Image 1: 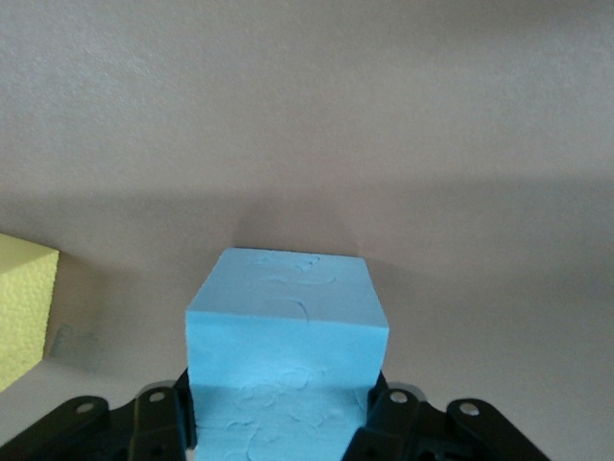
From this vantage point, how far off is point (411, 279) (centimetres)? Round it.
approximately 17 centimetres
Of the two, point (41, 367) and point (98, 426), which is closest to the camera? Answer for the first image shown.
point (98, 426)
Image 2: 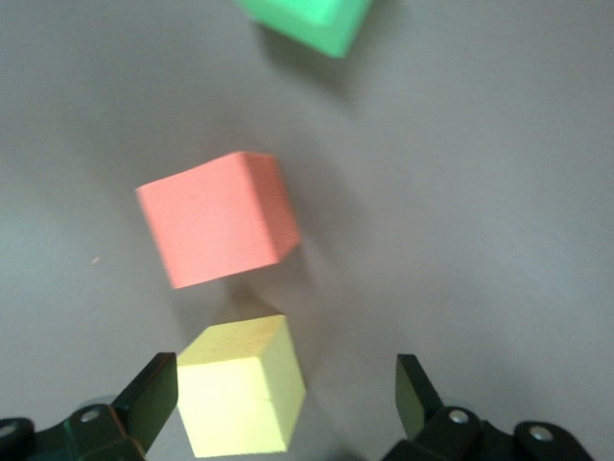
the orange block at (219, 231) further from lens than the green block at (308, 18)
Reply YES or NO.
YES
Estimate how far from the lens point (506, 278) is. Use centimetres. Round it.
approximately 23 centimetres
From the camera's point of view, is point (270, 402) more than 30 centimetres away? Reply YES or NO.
NO
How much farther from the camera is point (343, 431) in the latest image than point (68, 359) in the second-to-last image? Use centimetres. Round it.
9 centimetres
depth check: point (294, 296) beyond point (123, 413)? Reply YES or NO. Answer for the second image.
YES
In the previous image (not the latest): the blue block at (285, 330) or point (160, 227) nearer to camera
the blue block at (285, 330)
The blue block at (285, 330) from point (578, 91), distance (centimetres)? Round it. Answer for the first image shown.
approximately 15 centimetres
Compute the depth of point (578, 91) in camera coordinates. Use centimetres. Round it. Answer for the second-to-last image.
approximately 15 centimetres
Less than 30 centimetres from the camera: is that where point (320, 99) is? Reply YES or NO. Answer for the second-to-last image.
YES
